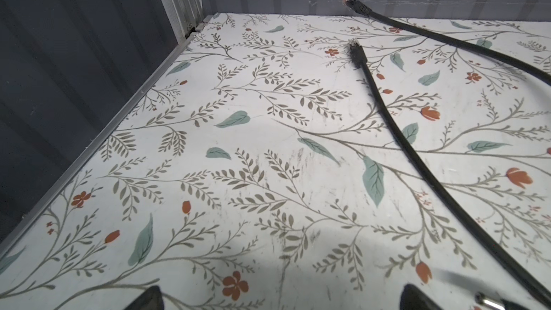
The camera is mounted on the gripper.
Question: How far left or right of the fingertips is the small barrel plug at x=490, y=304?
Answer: right by 9.9 cm

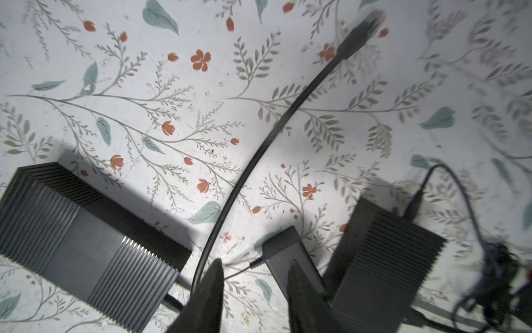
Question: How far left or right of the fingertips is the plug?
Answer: right by 10.0 cm

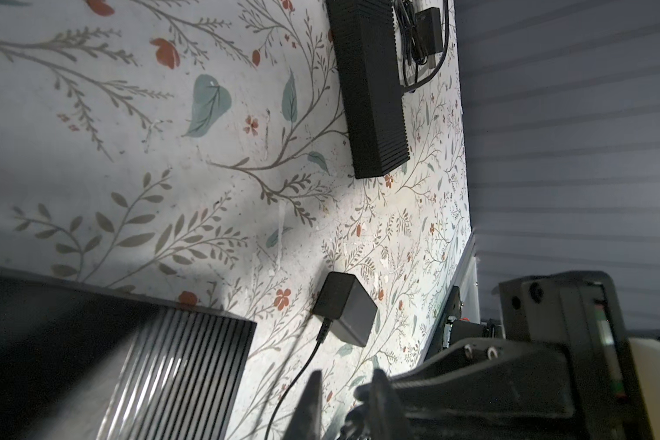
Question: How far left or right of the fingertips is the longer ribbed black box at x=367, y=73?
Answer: right by 2.0 cm

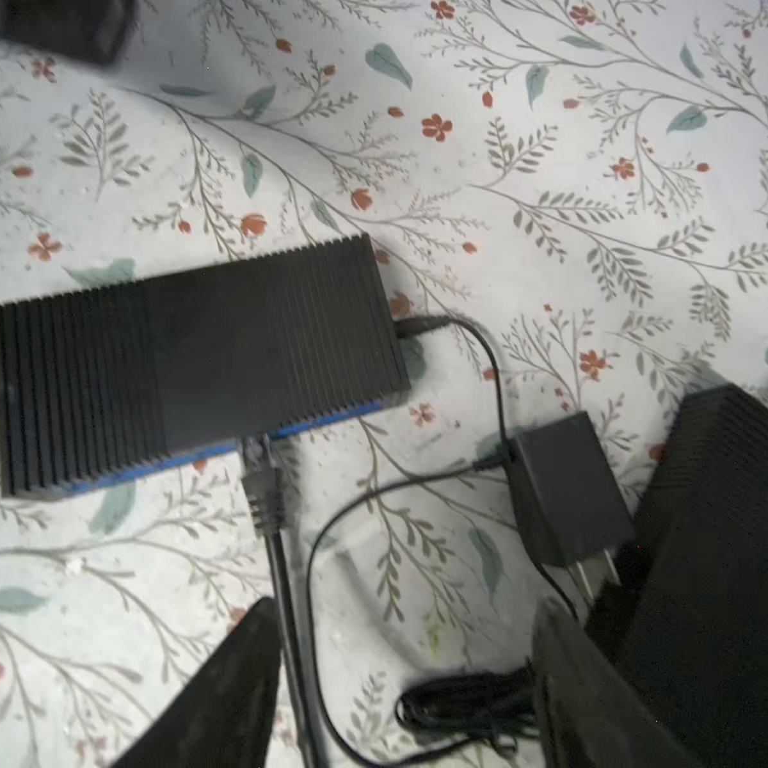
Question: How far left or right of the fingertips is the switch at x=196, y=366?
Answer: left by 7.6 cm

